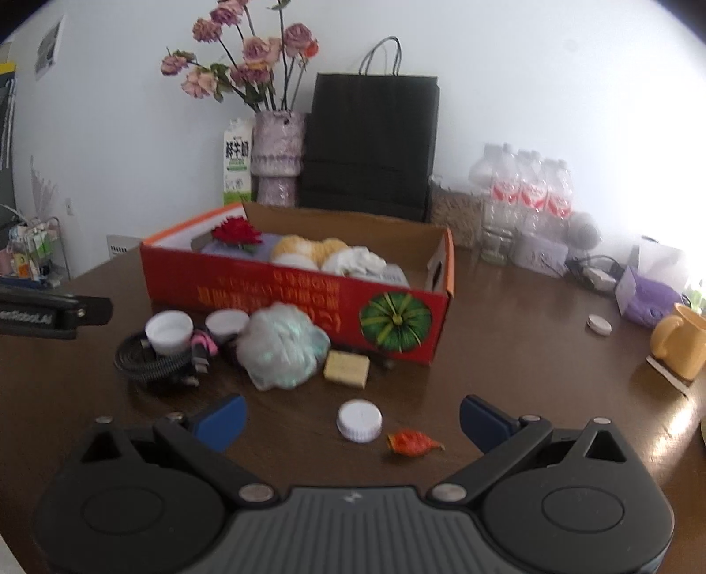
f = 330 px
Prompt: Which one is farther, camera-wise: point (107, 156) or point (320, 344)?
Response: point (107, 156)

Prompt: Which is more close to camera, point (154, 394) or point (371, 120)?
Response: point (154, 394)

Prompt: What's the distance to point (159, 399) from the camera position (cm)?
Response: 21.9 centimeters

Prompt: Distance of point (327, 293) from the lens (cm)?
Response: 27.2 centimeters

